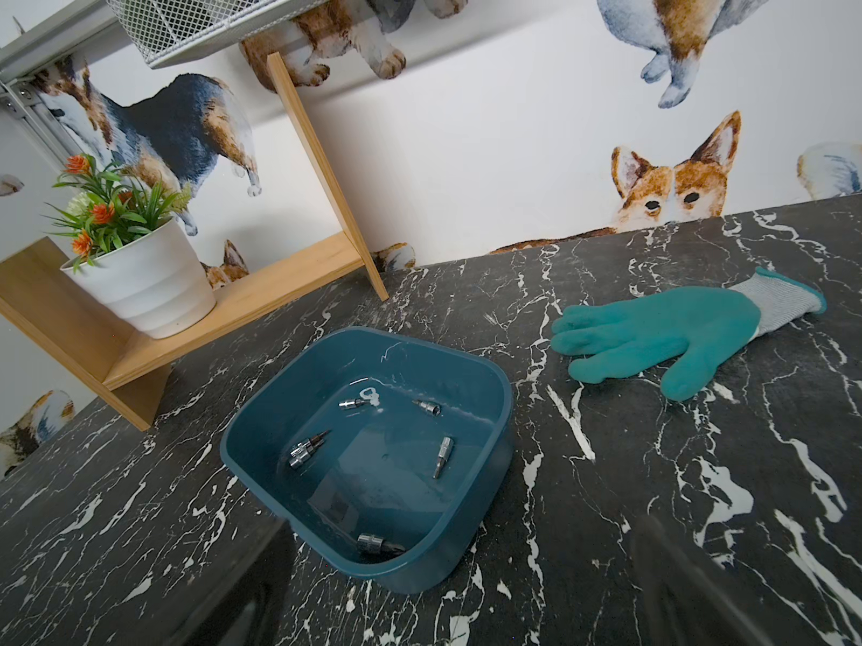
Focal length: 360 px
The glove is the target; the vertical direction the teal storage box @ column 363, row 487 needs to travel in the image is up.
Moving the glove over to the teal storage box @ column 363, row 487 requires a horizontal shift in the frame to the left.
